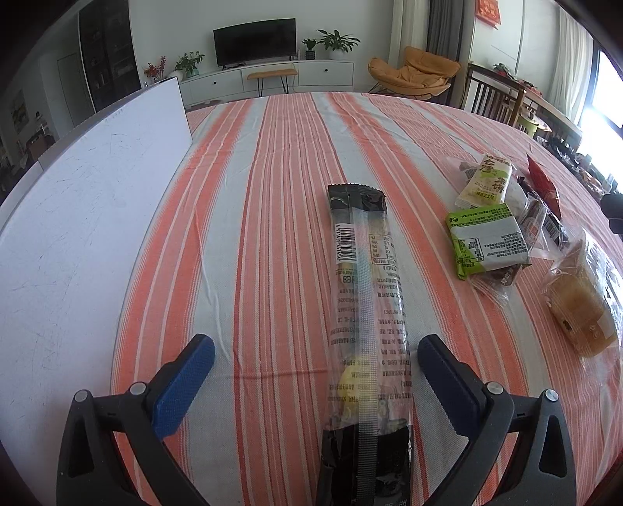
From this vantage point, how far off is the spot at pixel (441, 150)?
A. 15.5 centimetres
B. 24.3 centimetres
B.
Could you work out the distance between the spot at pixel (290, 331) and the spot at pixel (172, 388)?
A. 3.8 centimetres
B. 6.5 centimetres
B.
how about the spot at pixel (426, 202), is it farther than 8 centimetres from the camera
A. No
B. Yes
B.
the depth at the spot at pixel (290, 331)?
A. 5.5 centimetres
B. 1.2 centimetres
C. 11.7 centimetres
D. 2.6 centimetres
C.
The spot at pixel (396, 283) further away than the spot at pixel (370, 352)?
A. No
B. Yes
B.
